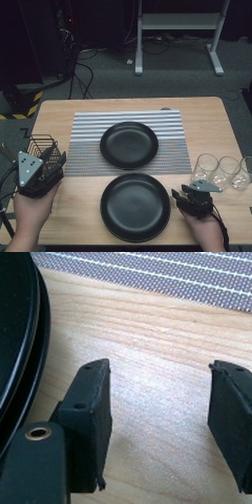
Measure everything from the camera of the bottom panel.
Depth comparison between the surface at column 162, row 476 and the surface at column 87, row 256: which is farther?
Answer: the surface at column 87, row 256
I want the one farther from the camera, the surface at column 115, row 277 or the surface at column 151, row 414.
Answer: the surface at column 115, row 277
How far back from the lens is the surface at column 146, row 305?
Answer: 15.2 cm
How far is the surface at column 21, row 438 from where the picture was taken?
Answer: 6.8 cm
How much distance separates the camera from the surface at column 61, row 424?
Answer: 7.3 cm
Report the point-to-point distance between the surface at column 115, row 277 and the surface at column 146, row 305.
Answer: 2.8 cm
